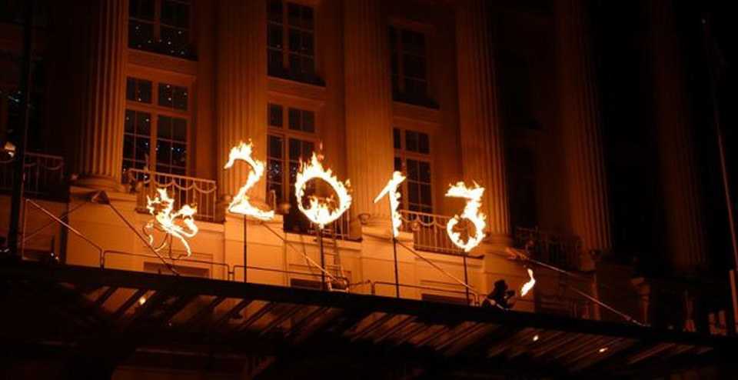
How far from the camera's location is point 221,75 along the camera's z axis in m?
33.3

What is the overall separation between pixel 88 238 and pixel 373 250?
8.11 metres

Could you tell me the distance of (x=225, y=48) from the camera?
3344 cm

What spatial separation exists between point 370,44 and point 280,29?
272cm

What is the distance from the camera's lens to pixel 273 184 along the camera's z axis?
34.6 meters

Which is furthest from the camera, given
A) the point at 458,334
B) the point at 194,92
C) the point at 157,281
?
the point at 194,92

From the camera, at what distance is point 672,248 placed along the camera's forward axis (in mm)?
40156

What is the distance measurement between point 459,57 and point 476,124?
7.77ft

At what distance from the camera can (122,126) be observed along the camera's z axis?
102 feet

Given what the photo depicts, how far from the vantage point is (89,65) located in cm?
3070

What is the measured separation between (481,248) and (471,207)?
4.11ft

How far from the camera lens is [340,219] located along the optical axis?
34250mm

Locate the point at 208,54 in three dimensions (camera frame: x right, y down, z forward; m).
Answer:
(-4.45, -3.77, 34.34)

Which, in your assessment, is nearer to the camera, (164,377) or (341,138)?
(164,377)

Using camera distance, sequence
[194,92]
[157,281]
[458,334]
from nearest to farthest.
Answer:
[157,281]
[458,334]
[194,92]

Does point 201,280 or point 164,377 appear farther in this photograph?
point 164,377

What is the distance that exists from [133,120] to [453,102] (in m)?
10.7

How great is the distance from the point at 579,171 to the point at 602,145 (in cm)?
122

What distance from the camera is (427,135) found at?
38656 mm

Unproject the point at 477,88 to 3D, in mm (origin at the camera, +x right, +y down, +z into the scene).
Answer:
(3284, -3097, 37625)

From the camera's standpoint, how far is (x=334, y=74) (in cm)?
3653

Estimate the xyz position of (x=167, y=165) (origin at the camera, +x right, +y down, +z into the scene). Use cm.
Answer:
(-538, -65, 3300)

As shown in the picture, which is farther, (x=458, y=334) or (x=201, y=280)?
(x=458, y=334)
